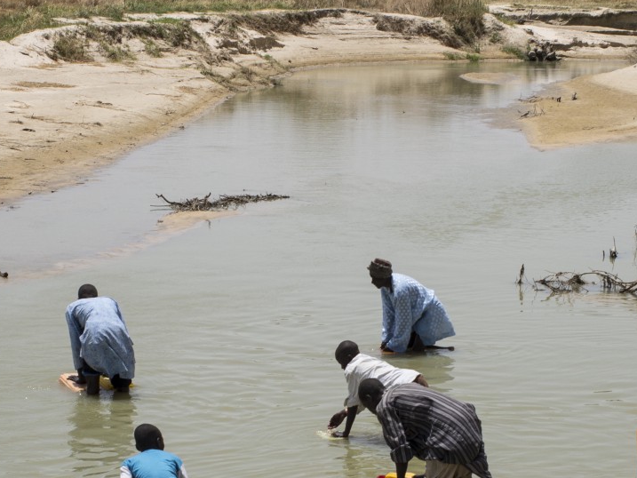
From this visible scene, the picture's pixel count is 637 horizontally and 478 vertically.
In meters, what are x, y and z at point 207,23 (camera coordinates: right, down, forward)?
(-3.78, -7.52, 45.46)

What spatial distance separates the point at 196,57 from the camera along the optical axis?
41976 millimetres

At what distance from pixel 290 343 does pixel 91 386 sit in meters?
2.12

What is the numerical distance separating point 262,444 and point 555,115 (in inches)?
892

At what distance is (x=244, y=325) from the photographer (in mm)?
12855

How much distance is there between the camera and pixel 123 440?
968 cm

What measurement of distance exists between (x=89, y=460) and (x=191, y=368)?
89.3 inches

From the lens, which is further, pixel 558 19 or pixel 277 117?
pixel 558 19

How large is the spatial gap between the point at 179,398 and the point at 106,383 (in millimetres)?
678

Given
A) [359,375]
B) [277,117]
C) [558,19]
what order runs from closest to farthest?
[359,375]
[277,117]
[558,19]

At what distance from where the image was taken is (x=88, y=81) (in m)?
32.6

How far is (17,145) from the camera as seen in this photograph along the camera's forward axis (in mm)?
23888

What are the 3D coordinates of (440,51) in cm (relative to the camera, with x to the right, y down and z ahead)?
(527, -804, 5448)

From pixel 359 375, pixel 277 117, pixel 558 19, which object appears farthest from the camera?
pixel 558 19

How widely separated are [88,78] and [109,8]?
428 inches

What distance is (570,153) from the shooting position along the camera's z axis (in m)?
25.1

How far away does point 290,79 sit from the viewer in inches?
1777

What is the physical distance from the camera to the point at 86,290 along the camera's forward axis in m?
10.9

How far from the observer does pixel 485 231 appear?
17.7 m

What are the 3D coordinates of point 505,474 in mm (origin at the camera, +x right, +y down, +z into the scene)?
(1283, 1627, 8597)

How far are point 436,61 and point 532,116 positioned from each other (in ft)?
74.5
